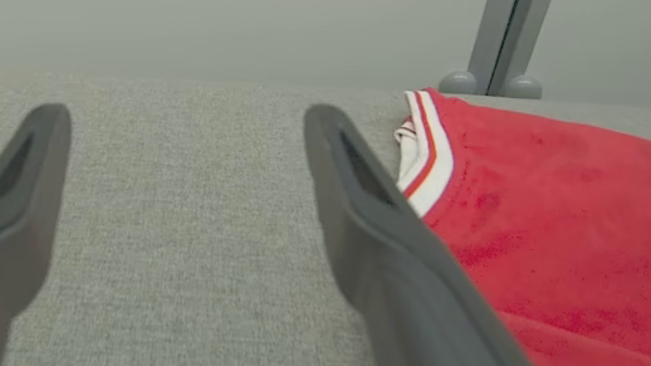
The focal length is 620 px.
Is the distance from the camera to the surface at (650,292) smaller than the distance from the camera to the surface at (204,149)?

yes

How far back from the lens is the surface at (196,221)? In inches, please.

10.4

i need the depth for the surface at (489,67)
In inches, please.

28.1

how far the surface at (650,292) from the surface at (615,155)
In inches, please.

2.7

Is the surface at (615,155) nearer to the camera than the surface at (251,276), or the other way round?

surface at (251,276)

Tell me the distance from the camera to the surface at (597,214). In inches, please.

10.2

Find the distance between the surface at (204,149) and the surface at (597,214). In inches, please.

6.9

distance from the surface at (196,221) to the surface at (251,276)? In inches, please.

1.5

